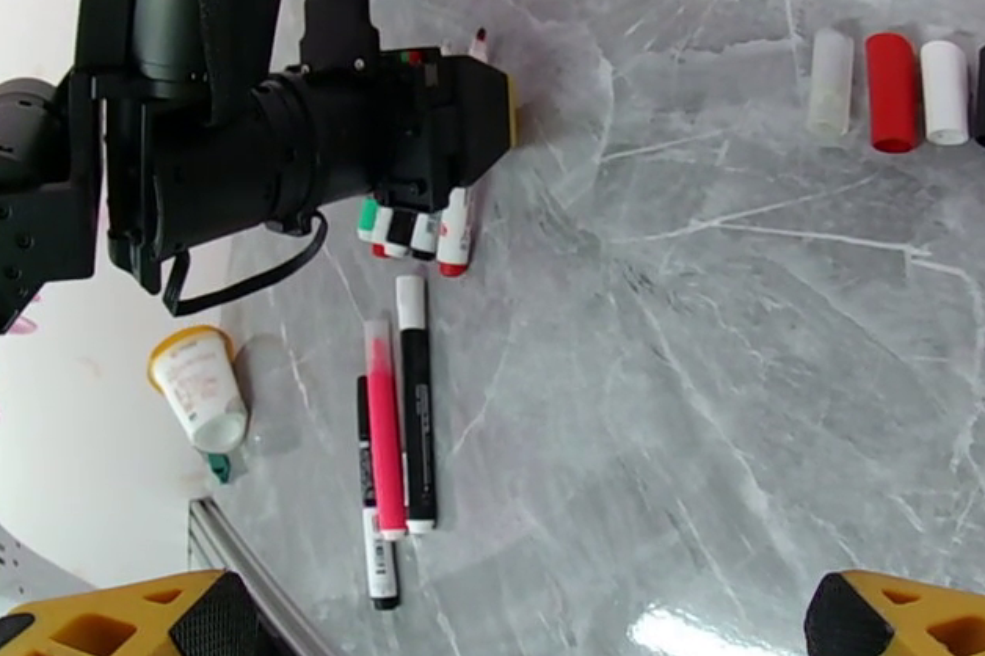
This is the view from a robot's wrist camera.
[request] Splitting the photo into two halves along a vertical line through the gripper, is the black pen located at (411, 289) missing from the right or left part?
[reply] right
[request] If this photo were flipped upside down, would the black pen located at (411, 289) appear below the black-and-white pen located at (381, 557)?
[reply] yes
